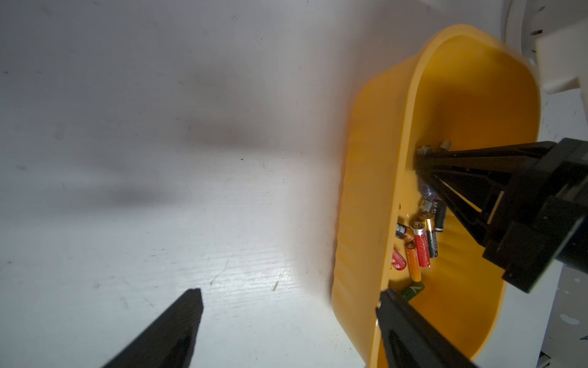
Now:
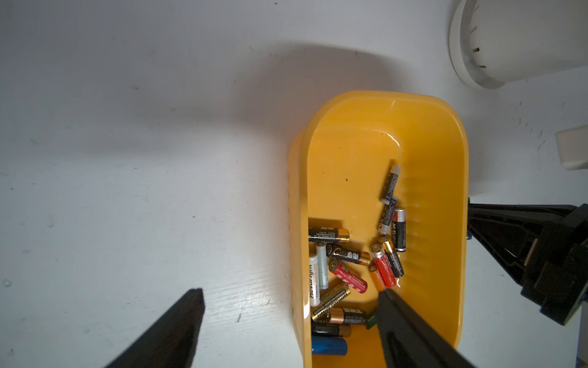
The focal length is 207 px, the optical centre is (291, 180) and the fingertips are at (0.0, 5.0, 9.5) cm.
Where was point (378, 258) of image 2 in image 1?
[419, 236]
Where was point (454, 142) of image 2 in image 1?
[528, 110]
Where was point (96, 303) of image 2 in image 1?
[113, 252]
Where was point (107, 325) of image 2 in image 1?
[123, 280]
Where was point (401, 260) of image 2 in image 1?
[437, 240]
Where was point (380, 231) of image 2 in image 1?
[422, 208]
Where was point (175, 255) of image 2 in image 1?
[216, 203]
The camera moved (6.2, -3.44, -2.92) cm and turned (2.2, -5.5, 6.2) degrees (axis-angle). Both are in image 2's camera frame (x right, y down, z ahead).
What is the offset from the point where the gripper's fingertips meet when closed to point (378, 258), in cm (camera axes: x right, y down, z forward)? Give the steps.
Same point in image 1: (419, 236)
Lens distortion: small
Without the rotation = (419, 236) rotated by (-2.2, 5.5, -6.2) degrees = (456, 232)
Parallax in x = 456 - 378 = 78 px
Pixels from centre = 456 - 291 = 165 px
Depth = (focal length × move right - pixels from centre × move ahead) / parallax = (207 × 6.2 - 165 × (-2.92)) / 78 = (1283.4 - (-481.8)) / 78 = 1765.2 / 78 = 22.6 cm
Right of the camera ≈ 9.6 cm
Down from the camera ≈ 8.0 cm
From the fingertips = (right, down, depth) - fingertips = (9.6, 8.0, 22.6) - (0.0, 5.0, 9.5) = (9.6, 3.0, 13.1) cm
Between the fingers? no
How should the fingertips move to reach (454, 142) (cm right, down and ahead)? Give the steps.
Same point in image 1: (528, 110)
Lens distortion: small
Without the rotation = (528, 110) rotated by (-2.2, 5.5, -6.2) degrees = (565, 82)
Parallax in x = 565 - 454 = 111 px
Pixels from centre = 565 - 291 = 274 px
Depth = (focal length × move right - pixels from centre × move ahead) / parallax = (207 × 6.2 - 274 × (-2.92)) / 111 = (1283.4 - (-800.08)) / 111 = 2083.48 / 111 = 18.8 cm
Right of the camera ≈ 14.9 cm
Down from the camera ≈ -3.2 cm
From the fingertips = (right, down, depth) - fingertips = (14.9, -3.2, 18.8) - (0.0, 5.0, 9.5) = (14.9, -8.2, 9.3) cm
Between the fingers? no
